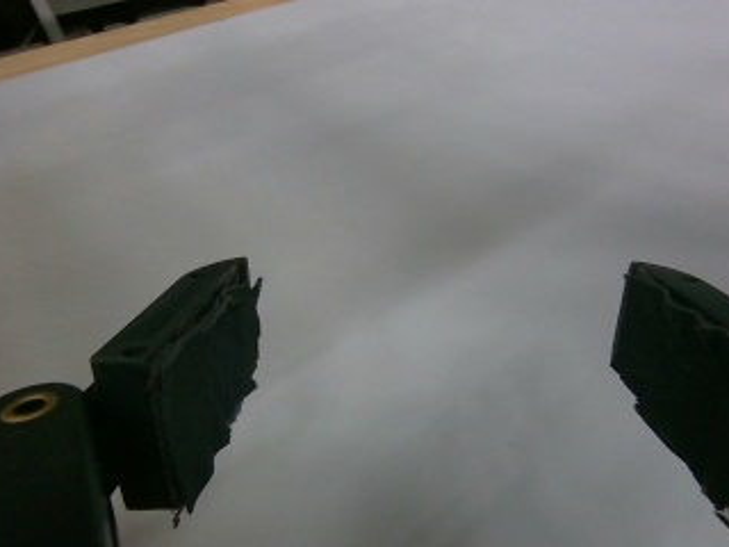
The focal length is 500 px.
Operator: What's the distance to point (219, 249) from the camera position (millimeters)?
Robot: 230 mm.
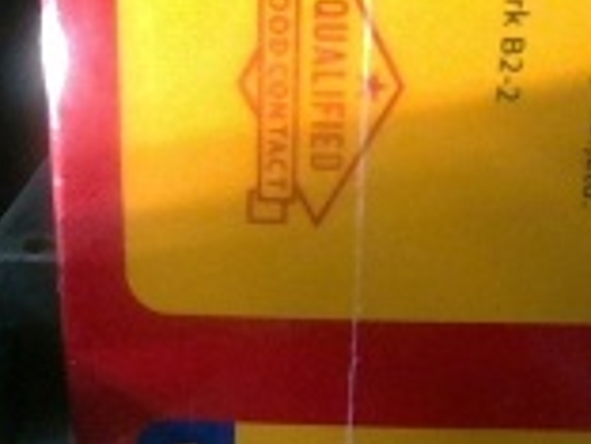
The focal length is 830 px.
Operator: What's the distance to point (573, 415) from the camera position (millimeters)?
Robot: 75 mm.
